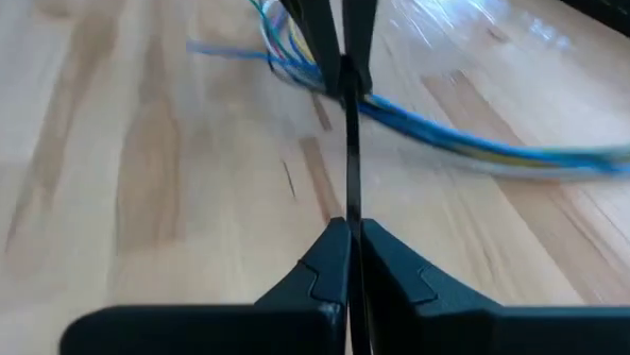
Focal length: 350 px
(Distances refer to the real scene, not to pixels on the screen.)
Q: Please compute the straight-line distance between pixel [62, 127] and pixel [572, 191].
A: ~27.0 centimetres.
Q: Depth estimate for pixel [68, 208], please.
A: ~16.1 centimetres.
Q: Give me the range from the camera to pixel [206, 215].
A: ~15.8 centimetres.
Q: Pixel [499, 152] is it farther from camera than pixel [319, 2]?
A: Yes.
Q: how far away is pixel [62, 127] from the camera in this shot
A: ~19.4 centimetres.
